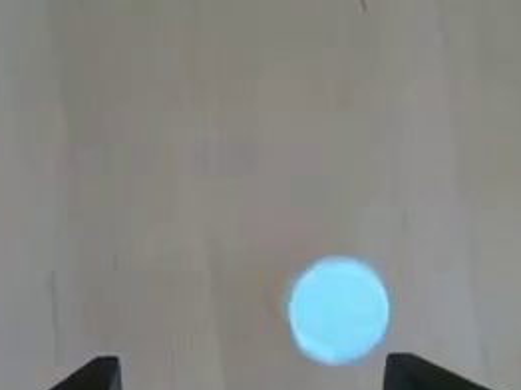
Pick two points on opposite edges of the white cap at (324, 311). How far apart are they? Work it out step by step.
Real size ≈ 2.7 cm
Endpoints: (287, 311), (388, 311)
Apparent size = 388 − 287 = 101 px
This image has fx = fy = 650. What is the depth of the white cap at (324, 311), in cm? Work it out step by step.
Depth = focal length × real size ÷ apparent size = 650 × 2.7 ÷ 101 = 17.4 cm
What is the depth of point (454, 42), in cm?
23.3
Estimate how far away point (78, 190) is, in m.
0.24
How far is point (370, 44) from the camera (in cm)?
23.4
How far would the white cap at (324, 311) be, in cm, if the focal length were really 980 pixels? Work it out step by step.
Depth = focal length × real size ÷ apparent size = 980 × 2.7 ÷ 101 = 26.2 cm
